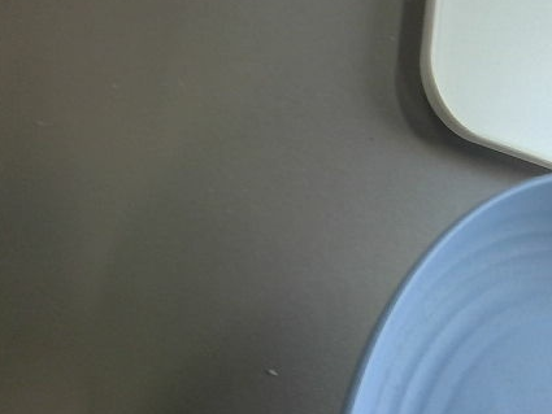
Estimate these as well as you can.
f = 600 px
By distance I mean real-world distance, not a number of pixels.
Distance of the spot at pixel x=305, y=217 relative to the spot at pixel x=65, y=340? Best guess: 10.3cm.
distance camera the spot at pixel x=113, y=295 Depth: 20.8cm.
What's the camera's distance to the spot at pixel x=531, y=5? It's roughly 33.1cm from the lens.
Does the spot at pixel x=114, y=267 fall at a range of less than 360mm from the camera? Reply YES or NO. YES.
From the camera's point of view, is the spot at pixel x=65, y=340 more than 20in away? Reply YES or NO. NO.
